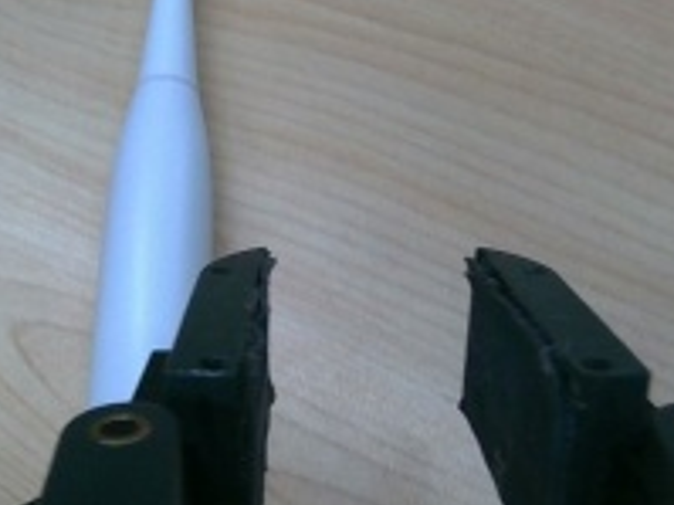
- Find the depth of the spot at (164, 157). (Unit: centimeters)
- about 16.4 centimeters
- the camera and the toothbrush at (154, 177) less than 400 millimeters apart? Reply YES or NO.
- YES
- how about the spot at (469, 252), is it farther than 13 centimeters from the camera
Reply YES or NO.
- YES
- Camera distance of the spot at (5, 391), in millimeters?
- about 163 millimeters
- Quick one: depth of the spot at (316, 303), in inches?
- about 6.8 inches
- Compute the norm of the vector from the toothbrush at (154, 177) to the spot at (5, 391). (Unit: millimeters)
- about 59 millimeters
